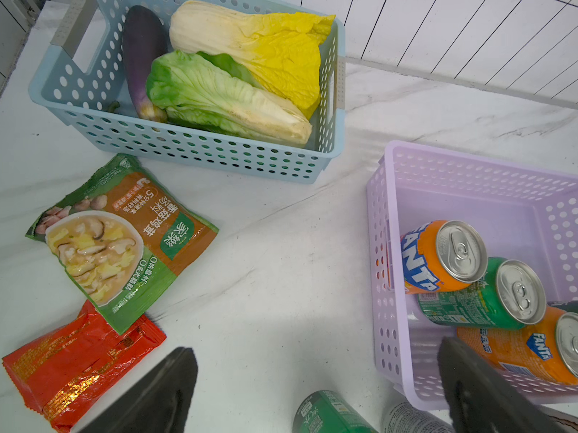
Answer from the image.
forward end effector travel left to the corner orange can near 444,250: 120 millimetres
hand lateral shift for the green can near 504,301: Right: 178 millimetres
finger alignment to the red packet near 63,370: Left: 204 millimetres, then down: 113 millimetres
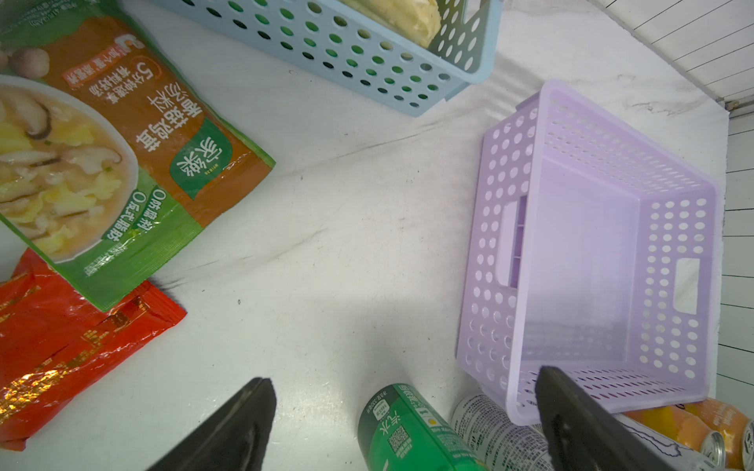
forward end effector travel left to the orange can near 663,420: 106 millimetres
hand lateral shift for the orange can near 663,420: Right: 292 millimetres
finger alignment to the green can near 407,439: Right: 11 millimetres, then down: 108 millimetres
